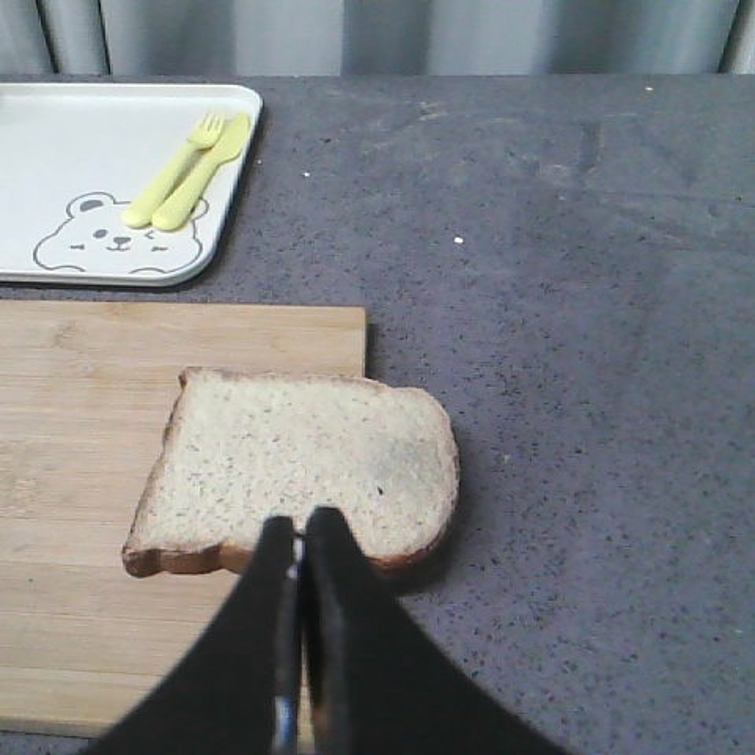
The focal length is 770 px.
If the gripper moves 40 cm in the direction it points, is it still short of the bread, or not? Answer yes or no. no
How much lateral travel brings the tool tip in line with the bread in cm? left: 2.3 cm
